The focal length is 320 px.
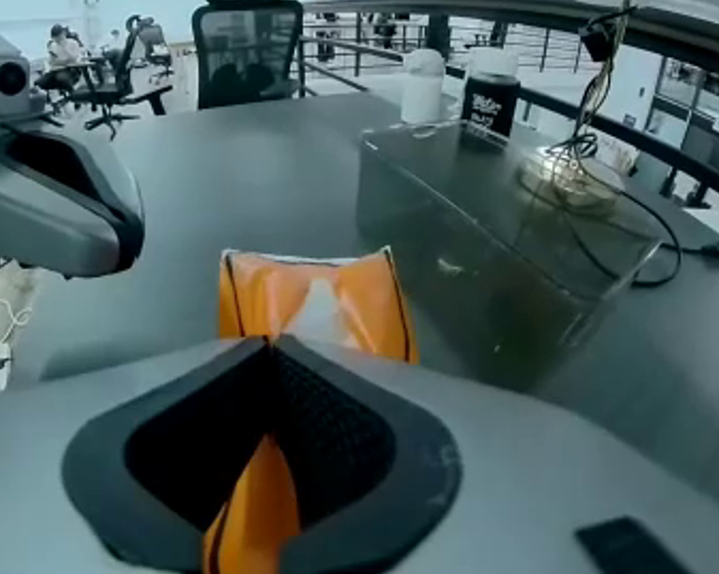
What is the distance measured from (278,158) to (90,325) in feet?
1.08

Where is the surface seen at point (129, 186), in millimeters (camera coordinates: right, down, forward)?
(-99, -39, 112)

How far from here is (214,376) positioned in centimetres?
8.6

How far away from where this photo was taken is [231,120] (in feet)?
1.77

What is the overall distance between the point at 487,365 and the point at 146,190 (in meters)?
0.41

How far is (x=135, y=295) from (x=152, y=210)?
0.443 ft

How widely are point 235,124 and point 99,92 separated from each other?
259.0 centimetres

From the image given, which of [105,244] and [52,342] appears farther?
[52,342]

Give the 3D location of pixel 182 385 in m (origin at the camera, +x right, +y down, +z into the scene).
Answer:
(-0.043, 0.028, 0.077)

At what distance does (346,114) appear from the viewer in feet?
1.94

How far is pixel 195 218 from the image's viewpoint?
31.0 centimetres

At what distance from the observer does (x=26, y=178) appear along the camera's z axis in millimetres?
76

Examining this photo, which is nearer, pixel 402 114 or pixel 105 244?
pixel 105 244

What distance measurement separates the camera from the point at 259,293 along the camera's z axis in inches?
4.87

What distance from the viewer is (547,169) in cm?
41.2

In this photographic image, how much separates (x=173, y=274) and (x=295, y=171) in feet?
0.74

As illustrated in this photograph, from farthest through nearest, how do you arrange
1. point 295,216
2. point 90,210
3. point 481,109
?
point 481,109 → point 295,216 → point 90,210

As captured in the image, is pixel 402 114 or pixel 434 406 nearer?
pixel 434 406

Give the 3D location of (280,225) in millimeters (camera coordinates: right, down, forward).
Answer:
(-79, -61, 321)

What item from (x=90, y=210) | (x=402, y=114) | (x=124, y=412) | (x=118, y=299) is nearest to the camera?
(x=124, y=412)

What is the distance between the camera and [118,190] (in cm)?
10.5

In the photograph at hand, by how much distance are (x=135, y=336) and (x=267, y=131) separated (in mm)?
434

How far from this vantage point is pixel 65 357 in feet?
0.58
